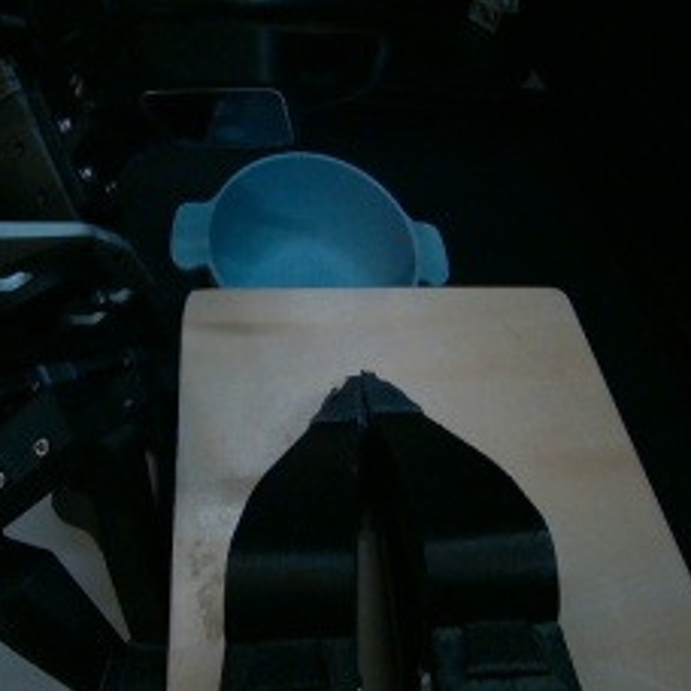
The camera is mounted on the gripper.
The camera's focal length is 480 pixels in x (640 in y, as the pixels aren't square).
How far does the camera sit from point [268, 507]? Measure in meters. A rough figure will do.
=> 0.08
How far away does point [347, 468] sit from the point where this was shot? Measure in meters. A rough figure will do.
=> 0.09
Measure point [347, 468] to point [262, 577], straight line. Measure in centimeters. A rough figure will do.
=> 3
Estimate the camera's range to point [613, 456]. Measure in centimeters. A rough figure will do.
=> 16
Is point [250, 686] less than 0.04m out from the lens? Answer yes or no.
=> No
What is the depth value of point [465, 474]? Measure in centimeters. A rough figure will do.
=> 9
